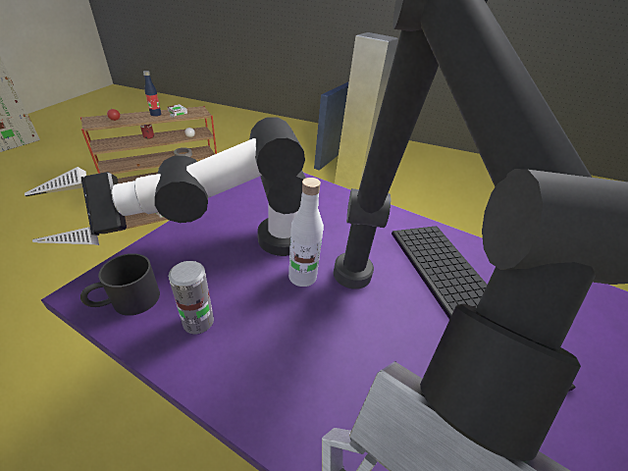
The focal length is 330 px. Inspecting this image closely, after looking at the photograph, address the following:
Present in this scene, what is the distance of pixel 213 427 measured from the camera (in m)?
0.460

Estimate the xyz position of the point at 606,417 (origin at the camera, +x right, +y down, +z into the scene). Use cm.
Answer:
(46.7, 29.0, 51.9)

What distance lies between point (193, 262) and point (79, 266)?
1757 mm

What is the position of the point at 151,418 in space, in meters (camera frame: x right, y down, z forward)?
(-0.643, 0.724, 1.288)

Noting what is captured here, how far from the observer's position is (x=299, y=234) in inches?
23.03

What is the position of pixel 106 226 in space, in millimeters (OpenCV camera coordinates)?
(-366, -16, 575)

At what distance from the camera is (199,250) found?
0.726 meters

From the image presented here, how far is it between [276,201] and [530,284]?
1.657ft

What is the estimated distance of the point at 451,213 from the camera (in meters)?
2.588

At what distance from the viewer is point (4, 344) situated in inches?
57.63

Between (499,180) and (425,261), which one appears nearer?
(499,180)

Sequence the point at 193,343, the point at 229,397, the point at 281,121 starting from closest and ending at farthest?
1. the point at 229,397
2. the point at 193,343
3. the point at 281,121

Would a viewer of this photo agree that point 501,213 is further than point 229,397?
No

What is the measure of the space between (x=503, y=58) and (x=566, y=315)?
17.4cm

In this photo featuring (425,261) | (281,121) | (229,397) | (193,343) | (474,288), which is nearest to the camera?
(229,397)

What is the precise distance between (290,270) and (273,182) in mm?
180

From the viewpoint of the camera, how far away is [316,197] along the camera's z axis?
1.819 ft

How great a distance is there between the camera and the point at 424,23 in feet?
0.928

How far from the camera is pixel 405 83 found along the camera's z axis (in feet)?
1.151

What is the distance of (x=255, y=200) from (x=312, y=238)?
1.165 feet

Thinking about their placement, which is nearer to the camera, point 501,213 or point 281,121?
point 501,213

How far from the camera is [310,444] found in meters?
0.454

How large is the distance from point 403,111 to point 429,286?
0.425 m
